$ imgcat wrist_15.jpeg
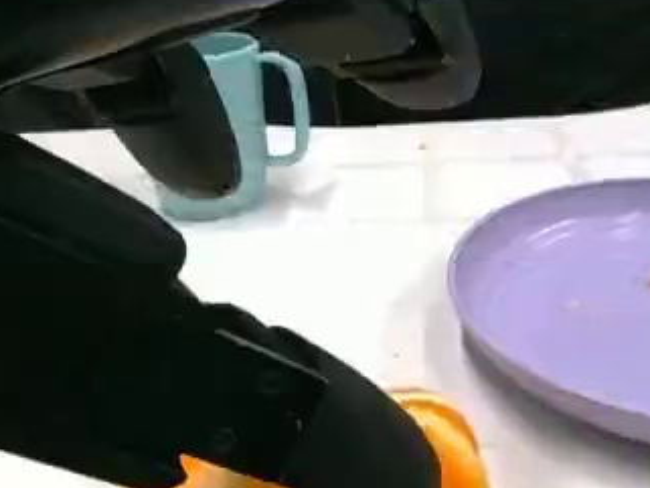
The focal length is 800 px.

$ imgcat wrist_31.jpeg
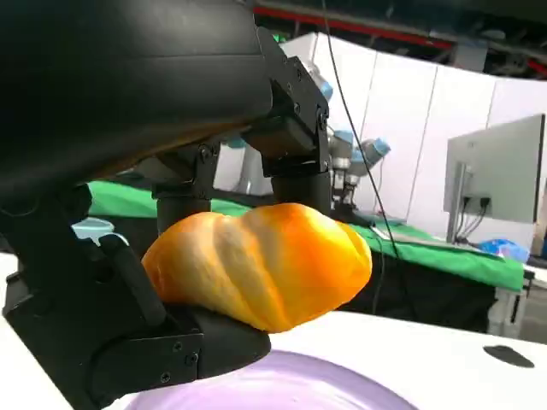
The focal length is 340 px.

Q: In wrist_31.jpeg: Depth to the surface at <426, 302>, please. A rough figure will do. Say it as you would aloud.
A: Seventy-six centimetres
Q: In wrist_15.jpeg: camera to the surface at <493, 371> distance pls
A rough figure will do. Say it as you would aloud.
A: Thirty-one centimetres
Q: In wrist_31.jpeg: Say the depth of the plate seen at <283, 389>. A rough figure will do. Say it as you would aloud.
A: Twenty-six centimetres
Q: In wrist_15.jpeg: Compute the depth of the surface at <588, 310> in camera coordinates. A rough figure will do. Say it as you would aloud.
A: Thirty-three centimetres
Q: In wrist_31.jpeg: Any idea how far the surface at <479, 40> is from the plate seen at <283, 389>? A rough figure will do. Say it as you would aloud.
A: Three hundred forty-two centimetres
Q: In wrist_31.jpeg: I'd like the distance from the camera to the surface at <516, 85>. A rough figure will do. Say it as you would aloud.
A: One hundred ninety-one centimetres
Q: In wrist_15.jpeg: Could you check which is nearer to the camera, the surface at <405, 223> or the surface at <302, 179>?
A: The surface at <405, 223>
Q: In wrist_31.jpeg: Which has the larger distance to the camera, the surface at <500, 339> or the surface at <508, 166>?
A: The surface at <508, 166>
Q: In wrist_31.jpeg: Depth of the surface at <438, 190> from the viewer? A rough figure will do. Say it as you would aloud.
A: One hundred ninety-six centimetres
